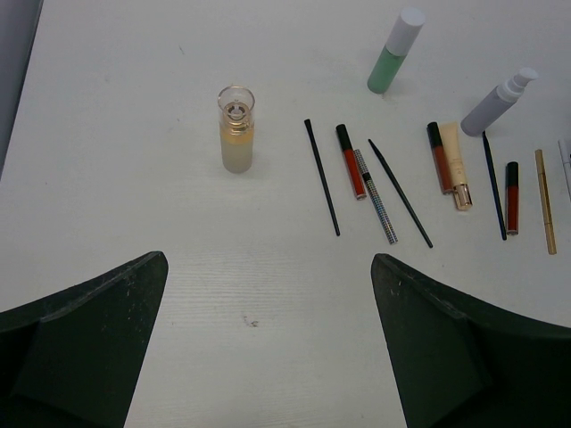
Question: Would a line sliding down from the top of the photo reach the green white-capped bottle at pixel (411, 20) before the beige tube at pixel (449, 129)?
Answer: yes

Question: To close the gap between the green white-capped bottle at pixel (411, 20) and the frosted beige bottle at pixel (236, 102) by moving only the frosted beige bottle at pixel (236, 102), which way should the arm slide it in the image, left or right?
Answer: right

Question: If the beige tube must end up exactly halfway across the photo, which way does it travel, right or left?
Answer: left

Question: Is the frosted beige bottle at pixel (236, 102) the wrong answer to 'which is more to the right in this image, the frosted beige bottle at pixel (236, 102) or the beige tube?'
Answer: yes

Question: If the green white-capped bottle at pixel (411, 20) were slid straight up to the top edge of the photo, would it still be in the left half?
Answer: no

